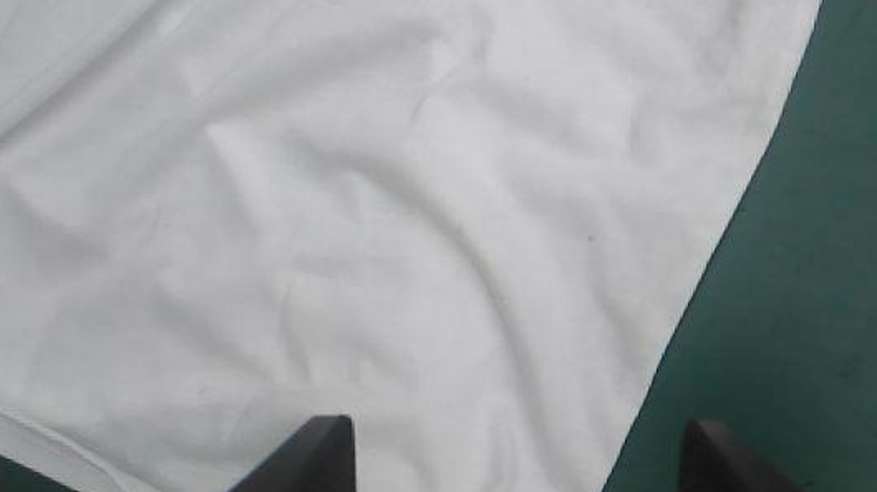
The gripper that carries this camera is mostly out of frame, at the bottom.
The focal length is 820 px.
Suppose you drive the end effector forward by 100 millimetres. Would you still come up short of the shirt @ (395, 151)? Answer in JSON.
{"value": true}

For alignment with the shirt @ (395, 151), is a rightward move of the end effector required? Answer in JSON.
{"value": false}

